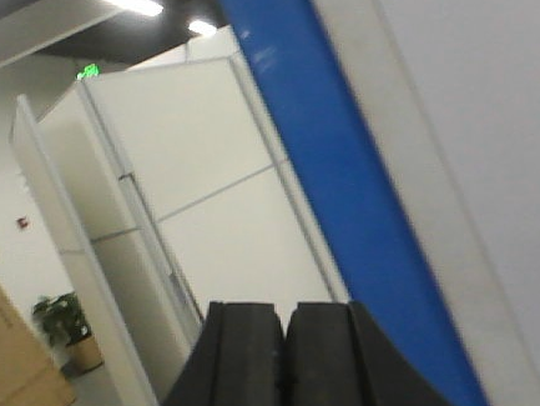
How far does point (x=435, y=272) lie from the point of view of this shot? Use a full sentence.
Point (x=435, y=272) has a depth from the camera of 364 mm.
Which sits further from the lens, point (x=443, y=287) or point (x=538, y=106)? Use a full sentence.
Between point (x=538, y=106) and point (x=443, y=287), the greater distance from the camera belongs to point (x=443, y=287).
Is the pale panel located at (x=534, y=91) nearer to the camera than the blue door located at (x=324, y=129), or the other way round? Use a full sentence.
Of the blue door located at (x=324, y=129) and the pale panel located at (x=534, y=91), the camera is closer to the pale panel.
